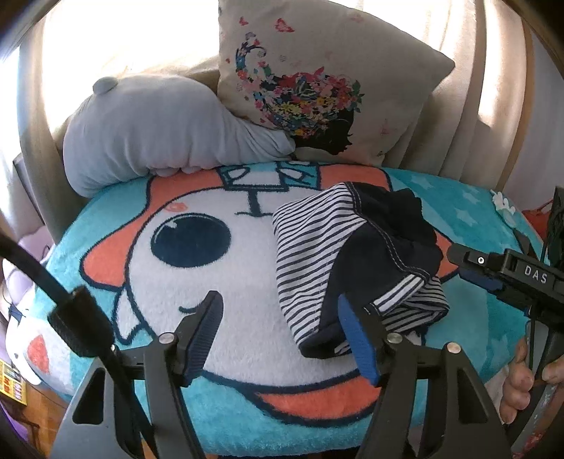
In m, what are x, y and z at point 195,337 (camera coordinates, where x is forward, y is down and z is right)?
(0.075, 0.040, -0.034)

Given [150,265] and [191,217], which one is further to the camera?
[191,217]

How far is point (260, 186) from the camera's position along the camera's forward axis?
0.319m

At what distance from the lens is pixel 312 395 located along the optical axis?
5.22 inches

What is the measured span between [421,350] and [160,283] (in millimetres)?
221

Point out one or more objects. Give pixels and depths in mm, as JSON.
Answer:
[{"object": "cartoon blanket", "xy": [197, 282], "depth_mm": 199}, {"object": "pants", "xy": [353, 261], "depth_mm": 163}, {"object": "beige flower-print cushion", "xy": [317, 81], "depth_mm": 234}, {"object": "grey plush pillow", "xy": [166, 131], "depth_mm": 260}]

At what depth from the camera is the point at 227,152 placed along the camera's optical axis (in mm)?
324

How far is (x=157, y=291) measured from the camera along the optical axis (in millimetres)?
188

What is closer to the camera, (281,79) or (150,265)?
(150,265)

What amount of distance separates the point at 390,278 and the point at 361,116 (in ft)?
0.833

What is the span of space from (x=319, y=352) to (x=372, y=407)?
0.070 metres

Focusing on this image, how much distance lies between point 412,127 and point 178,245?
0.461 meters

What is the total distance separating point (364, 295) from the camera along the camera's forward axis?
0.466ft

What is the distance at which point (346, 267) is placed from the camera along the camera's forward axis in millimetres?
162

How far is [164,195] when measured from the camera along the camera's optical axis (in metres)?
0.304

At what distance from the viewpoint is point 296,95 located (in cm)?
25.7

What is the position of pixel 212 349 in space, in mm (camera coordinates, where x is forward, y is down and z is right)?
(156, 91, -57)

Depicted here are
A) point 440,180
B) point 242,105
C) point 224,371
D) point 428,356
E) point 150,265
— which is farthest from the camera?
point 440,180
